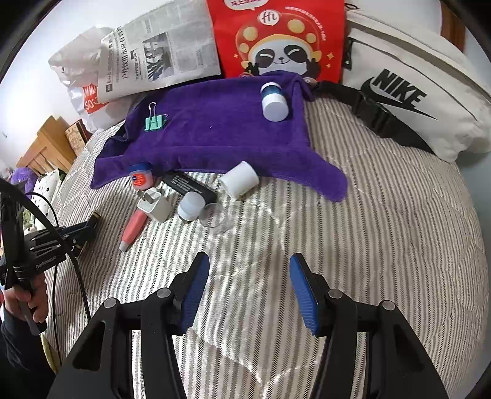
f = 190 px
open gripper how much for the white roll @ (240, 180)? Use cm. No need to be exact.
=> 3cm
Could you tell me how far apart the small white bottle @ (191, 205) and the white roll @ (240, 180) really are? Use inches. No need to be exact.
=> 2in
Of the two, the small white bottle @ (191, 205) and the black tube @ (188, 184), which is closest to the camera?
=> the small white bottle
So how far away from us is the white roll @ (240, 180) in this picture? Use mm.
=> 181mm
